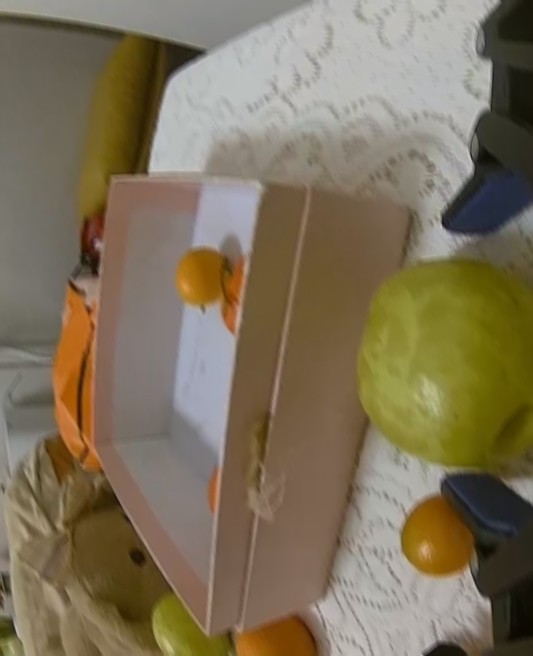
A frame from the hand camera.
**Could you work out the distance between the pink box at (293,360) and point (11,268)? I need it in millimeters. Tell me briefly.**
~1803 mm

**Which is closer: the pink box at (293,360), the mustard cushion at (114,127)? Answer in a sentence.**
The pink box is closest.

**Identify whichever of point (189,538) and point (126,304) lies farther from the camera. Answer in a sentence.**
The farther one is point (126,304).

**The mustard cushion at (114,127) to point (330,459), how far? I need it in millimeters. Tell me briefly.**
~1368 mm

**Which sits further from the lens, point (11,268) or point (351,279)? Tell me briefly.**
Probably point (11,268).

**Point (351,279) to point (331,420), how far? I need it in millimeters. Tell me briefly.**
Best guess: 55 mm.

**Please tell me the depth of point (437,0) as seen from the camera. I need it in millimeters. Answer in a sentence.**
Its depth is about 160 mm.

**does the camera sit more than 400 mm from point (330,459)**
no

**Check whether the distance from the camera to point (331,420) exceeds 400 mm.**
no

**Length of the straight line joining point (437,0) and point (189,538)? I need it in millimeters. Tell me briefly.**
Close to 298 mm.

